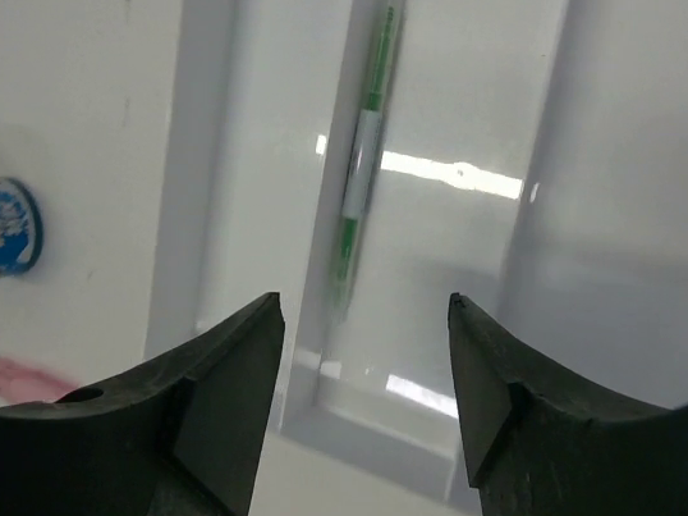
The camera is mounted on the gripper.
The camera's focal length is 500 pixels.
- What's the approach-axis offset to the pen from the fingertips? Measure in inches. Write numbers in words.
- four inches
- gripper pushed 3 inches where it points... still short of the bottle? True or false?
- true
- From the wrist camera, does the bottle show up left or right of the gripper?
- left
